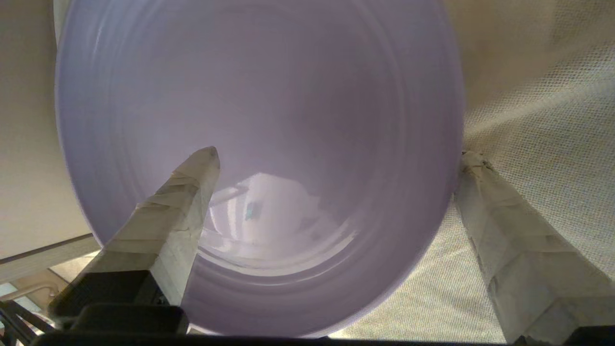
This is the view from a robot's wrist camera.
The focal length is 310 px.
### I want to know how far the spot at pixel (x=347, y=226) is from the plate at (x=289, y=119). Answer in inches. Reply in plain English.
I get 2.1 inches.

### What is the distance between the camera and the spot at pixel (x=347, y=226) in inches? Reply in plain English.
The spot at pixel (x=347, y=226) sits about 5.3 inches away.

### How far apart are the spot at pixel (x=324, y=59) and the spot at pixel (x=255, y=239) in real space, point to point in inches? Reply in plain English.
Close to 3.6 inches.

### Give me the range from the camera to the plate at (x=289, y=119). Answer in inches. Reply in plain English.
About 5.5 inches from the camera.

